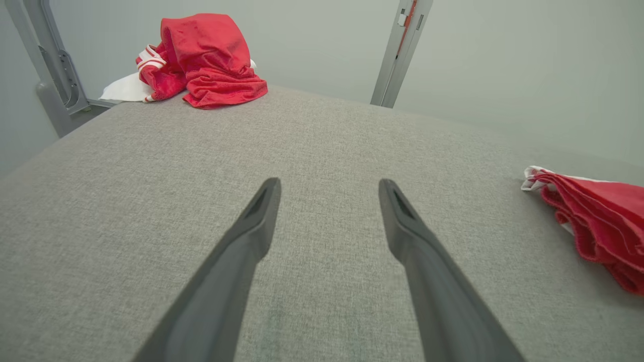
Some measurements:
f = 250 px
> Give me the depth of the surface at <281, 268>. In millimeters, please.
173
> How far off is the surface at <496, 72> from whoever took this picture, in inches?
25.9
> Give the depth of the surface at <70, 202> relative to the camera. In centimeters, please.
18.7
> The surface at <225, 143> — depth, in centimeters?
26.7
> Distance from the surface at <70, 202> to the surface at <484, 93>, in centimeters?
87.7
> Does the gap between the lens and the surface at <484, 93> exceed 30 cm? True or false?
True.
